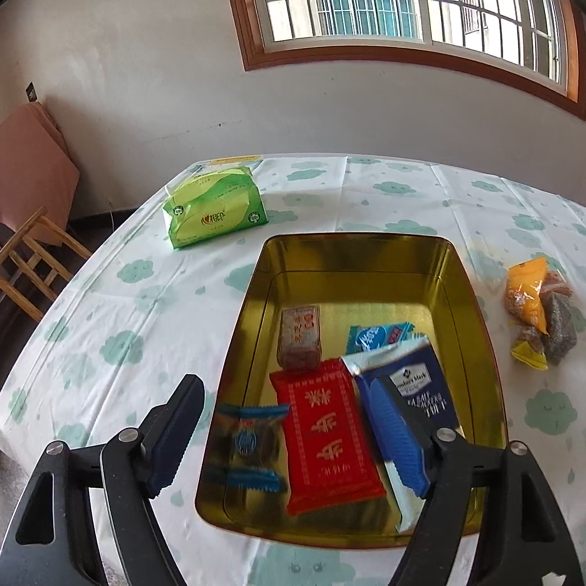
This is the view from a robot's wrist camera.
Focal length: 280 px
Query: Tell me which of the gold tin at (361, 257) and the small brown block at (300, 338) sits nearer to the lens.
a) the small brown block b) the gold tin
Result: a) the small brown block
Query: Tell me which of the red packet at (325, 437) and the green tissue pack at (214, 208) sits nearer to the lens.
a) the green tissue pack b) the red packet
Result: b) the red packet
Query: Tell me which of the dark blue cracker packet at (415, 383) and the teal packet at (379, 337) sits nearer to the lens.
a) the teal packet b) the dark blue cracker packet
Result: b) the dark blue cracker packet
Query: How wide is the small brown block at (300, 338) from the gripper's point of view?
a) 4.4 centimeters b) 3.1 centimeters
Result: b) 3.1 centimeters
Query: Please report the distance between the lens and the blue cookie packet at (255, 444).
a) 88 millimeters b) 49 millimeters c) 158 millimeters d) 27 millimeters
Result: c) 158 millimeters
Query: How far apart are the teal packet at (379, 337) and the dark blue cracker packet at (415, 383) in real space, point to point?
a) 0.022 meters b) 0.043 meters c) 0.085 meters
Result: b) 0.043 meters
